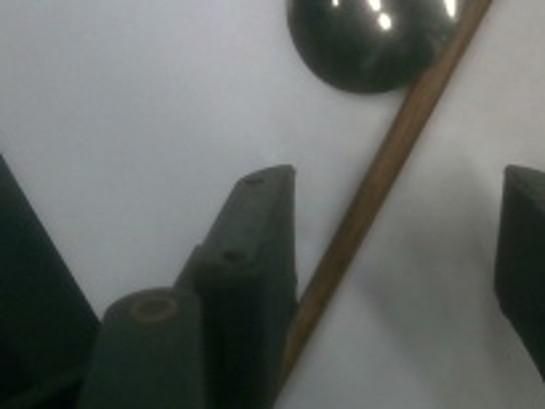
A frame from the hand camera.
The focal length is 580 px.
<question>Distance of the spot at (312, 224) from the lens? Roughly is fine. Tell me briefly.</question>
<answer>The spot at (312, 224) lies at roughly 12 centimetres from the camera.</answer>
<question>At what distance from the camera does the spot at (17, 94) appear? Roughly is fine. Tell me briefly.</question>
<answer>Along the camera's viewing axis, the spot at (17, 94) is 13 centimetres out.</answer>
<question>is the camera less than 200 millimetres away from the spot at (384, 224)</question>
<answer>Yes</answer>
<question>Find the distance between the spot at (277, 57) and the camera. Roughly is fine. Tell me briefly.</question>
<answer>The spot at (277, 57) appears at a camera distance of 12 centimetres.</answer>
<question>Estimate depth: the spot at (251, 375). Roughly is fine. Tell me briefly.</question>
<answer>The spot at (251, 375) has a depth from the camera of 8 centimetres.</answer>
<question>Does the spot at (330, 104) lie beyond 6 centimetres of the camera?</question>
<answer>Yes</answer>
